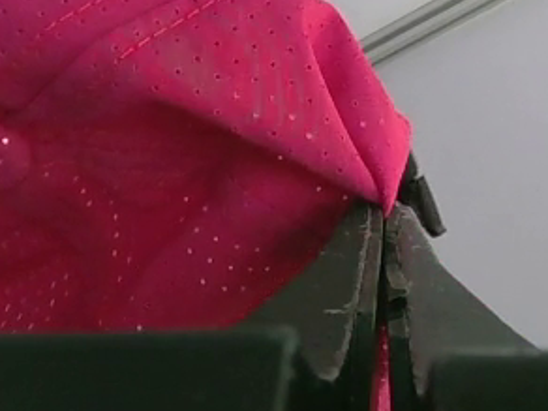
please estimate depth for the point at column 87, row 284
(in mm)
170 millimetres
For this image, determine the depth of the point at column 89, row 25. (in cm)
14.2 centimetres
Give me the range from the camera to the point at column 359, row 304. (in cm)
9.4 centimetres
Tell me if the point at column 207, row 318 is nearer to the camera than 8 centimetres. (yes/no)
no
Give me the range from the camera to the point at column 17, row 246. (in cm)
16.5 centimetres
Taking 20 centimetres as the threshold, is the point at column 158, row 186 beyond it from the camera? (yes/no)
no
